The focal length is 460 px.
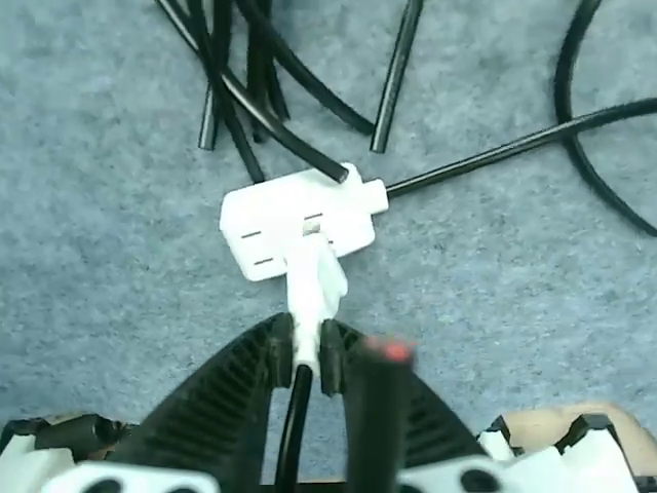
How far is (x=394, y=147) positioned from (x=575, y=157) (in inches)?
2.58

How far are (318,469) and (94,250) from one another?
0.506 ft

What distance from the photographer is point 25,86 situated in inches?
5.94

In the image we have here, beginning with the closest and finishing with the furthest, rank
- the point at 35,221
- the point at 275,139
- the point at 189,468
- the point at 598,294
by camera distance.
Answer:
the point at 189,468 → the point at 275,139 → the point at 35,221 → the point at 598,294

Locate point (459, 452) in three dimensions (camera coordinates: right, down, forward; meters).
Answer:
(0.021, 0.037, 0.083)

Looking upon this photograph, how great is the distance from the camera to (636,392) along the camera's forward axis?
0.221 meters

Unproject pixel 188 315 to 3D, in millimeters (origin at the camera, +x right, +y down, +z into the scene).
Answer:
(-63, 29, 194)

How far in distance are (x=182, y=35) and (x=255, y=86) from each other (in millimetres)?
27

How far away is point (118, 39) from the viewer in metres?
0.146

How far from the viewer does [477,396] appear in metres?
0.220

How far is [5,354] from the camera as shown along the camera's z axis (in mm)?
200

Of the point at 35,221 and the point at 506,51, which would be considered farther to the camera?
the point at 35,221

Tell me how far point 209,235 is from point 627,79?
15.7 cm

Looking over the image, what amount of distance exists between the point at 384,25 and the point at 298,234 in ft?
0.237

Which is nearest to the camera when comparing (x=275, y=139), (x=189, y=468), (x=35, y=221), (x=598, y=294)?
(x=189, y=468)

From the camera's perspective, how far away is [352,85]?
0.505ft

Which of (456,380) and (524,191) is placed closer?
(524,191)

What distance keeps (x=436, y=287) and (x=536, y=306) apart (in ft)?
0.146

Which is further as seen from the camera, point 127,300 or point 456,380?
point 456,380

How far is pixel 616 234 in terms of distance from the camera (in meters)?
0.183

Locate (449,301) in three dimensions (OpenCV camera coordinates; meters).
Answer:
(0.046, 0.023, 0.195)

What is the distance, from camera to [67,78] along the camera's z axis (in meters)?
0.150

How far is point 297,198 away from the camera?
154 mm
